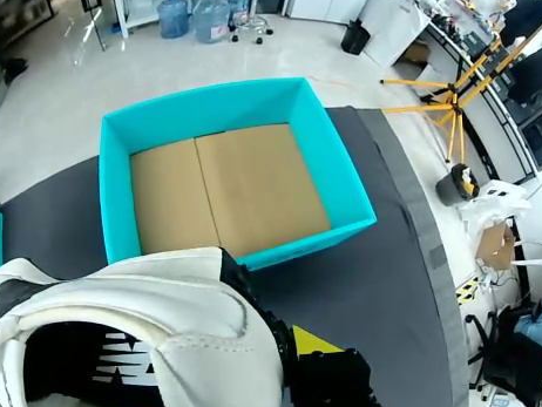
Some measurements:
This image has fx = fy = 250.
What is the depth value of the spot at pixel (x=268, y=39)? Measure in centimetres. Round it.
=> 193 cm
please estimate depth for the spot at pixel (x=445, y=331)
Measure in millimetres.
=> 434 mm
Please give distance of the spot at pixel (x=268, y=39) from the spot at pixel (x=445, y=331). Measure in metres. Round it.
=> 2.41 m
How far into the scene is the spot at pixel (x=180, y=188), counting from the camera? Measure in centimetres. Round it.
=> 44 cm
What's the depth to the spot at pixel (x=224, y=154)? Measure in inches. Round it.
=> 19 in
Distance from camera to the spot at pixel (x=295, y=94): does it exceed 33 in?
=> No
